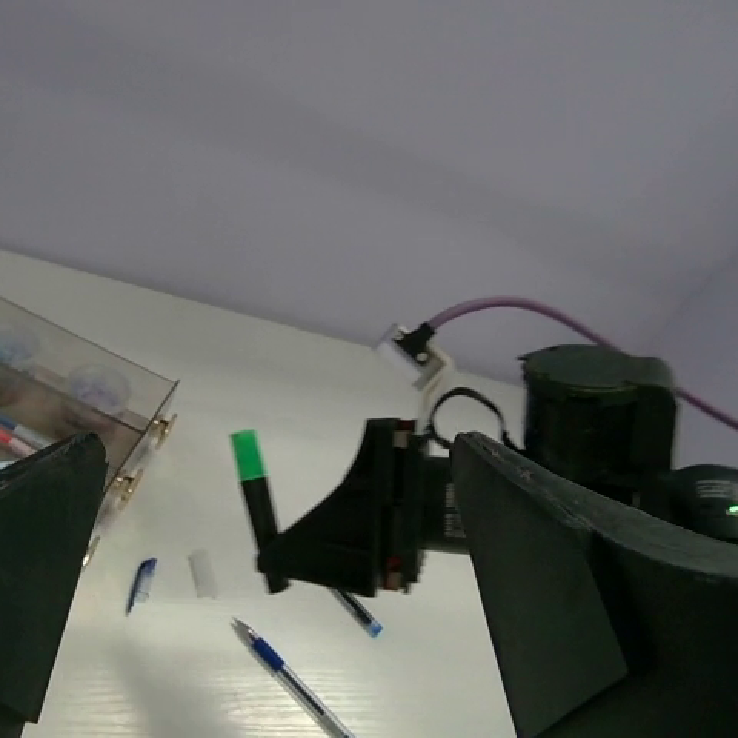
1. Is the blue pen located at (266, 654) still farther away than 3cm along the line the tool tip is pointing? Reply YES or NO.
YES.
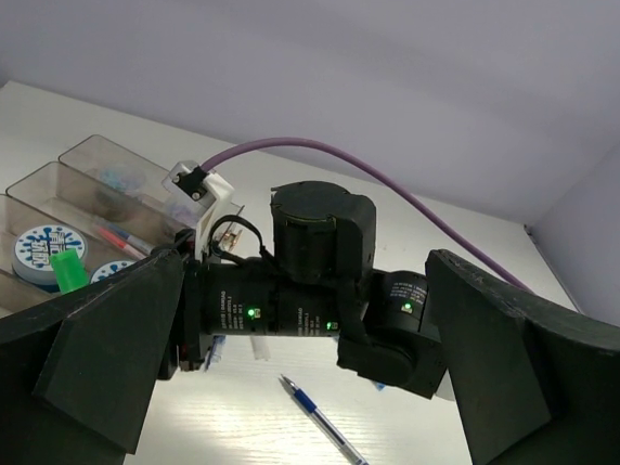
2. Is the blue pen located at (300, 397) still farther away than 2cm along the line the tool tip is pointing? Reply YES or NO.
YES.
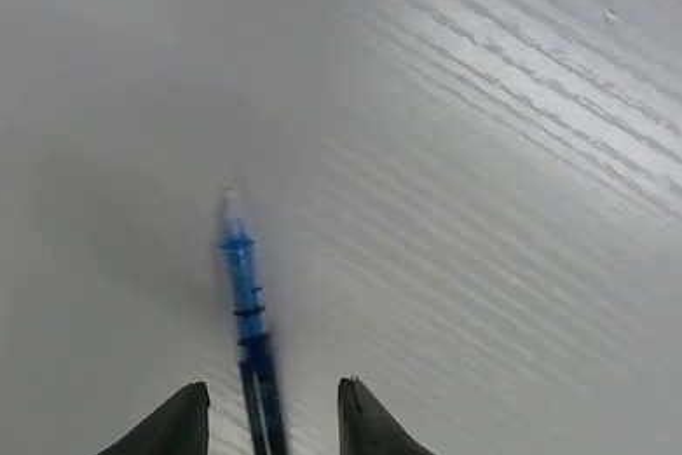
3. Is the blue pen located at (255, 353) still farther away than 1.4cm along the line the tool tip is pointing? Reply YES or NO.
YES.
